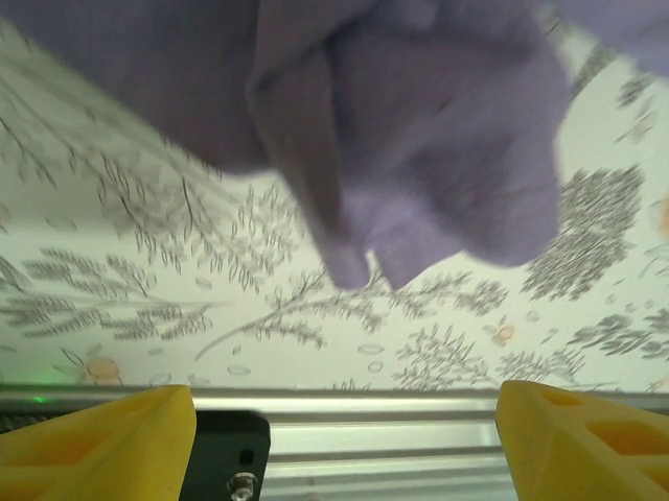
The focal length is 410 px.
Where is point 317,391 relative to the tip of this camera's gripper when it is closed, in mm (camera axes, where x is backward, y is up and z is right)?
(-89, -29, -11)

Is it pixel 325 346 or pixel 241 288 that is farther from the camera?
pixel 325 346

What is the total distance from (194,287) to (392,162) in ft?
0.269

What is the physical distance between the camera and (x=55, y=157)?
116mm

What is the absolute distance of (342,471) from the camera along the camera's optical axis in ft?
0.711

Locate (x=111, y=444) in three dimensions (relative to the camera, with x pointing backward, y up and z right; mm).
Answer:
(-65, -31, -37)

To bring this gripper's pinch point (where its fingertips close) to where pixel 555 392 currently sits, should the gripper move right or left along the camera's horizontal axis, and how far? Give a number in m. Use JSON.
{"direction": "right", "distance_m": 0.042}

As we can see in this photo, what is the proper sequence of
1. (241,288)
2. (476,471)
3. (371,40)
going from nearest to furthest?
(371,40) → (241,288) → (476,471)

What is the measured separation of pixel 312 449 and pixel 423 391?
0.207 ft

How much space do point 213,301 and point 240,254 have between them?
0.022m

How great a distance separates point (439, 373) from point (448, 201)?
102 millimetres

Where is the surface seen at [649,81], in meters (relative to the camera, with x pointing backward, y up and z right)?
(-0.139, 0.058, 0.107)

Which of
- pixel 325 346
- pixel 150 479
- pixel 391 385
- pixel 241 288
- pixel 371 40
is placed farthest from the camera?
pixel 391 385

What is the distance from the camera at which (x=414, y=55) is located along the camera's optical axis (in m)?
0.101

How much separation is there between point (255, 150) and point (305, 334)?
0.257 ft

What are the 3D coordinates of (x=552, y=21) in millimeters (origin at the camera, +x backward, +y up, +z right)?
(-123, 70, 65)

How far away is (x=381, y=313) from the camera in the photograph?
16.8 centimetres

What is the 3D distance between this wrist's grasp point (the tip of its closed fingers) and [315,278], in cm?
6.5

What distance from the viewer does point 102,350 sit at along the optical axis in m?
0.151

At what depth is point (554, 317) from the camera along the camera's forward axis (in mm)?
189

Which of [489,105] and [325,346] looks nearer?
[489,105]

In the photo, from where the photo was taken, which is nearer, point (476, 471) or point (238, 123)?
point (238, 123)

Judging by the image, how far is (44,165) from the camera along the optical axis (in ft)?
0.381

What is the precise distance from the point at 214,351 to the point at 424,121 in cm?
11.6

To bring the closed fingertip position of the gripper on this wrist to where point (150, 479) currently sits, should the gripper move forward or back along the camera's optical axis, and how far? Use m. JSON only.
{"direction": "back", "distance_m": 0.020}

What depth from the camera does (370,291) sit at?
0.161 metres

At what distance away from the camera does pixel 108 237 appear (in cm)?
13.0
